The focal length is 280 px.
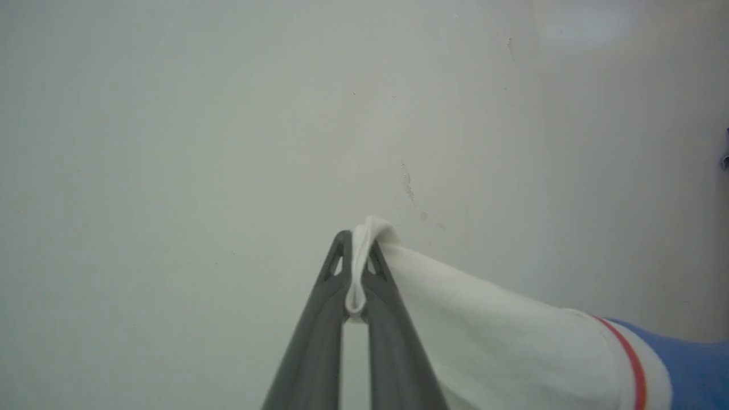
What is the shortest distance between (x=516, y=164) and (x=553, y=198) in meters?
0.118

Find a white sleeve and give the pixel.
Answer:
(484, 325)

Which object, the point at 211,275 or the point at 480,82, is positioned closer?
the point at 211,275

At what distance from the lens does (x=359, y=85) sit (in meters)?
0.553

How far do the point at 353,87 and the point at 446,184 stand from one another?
268 millimetres

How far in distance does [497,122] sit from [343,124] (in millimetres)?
343

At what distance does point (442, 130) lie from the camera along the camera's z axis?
0.591 metres

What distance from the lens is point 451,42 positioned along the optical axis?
619mm

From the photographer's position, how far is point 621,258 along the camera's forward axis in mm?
650

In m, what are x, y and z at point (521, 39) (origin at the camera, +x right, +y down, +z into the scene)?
(0.378, -0.378, 0.658)

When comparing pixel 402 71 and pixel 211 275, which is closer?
pixel 211 275

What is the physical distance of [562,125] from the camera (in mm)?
649

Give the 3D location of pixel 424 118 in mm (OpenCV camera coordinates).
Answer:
(128, -165, 587)

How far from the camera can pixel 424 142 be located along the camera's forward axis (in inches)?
22.87

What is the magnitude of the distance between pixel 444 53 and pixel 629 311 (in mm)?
752

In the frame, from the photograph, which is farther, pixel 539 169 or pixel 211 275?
pixel 539 169

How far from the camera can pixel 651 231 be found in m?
0.677

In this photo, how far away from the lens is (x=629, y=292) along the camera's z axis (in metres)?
0.658
